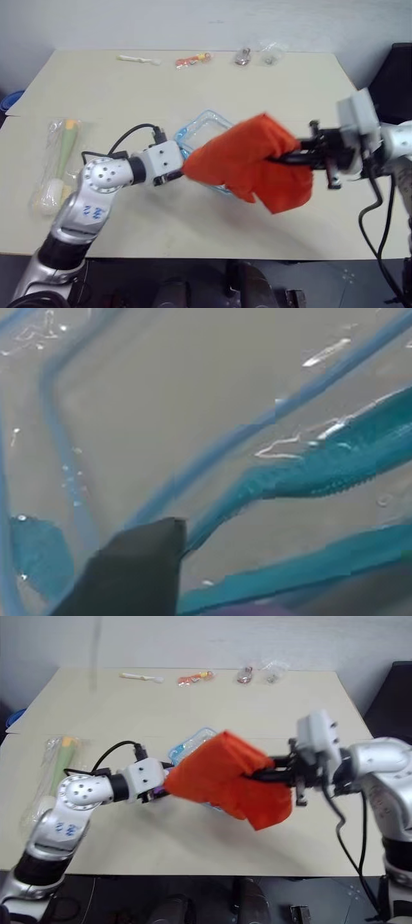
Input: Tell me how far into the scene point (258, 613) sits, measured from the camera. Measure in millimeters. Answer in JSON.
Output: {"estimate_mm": 125}
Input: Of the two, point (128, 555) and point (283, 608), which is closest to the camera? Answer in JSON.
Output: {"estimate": "point (128, 555)"}
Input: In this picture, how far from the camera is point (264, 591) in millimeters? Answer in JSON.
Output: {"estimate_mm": 131}
